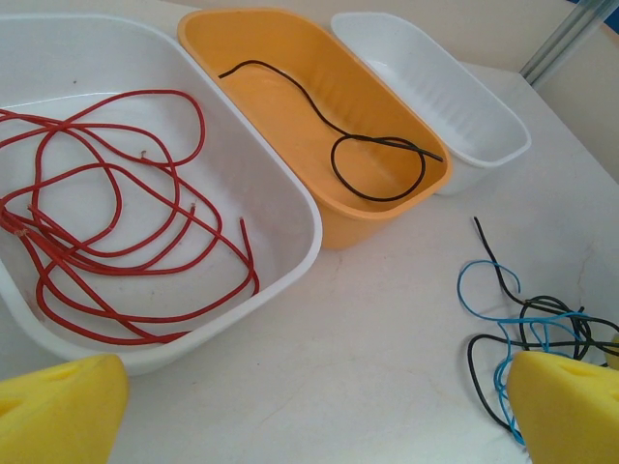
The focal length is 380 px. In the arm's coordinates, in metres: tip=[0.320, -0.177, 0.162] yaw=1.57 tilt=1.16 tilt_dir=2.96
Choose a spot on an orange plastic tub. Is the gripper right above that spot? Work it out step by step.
Orange plastic tub: at (220, 38)
Going straight down, the gripper lands at: (213, 460)
Gap right in the image ≈ -0.055 m
Gap up in the image ≈ 0.327 m
Image right, in the arm's axes = (cos(yaw), sin(yaw)) = (cos(1.57), sin(1.57)) = (0.001, 1.000)
Image up, in the arm's axes = (-sin(yaw), cos(yaw)) = (-1.000, 0.001)
Move = gap right · image right + gap up · image up = -0.055 · (0.001, 1.000) + 0.327 · (-1.000, 0.001) = (-0.327, -0.055) m
Target = tip + move = (0.320, -0.177) + (-0.327, -0.055) = (-0.007, -0.232) m
Distance to move = √((-0.327)² + (-0.055)²) = 0.332 m
Lined up (within 0.02 m)? 0.332 ≥ 0.02, so no
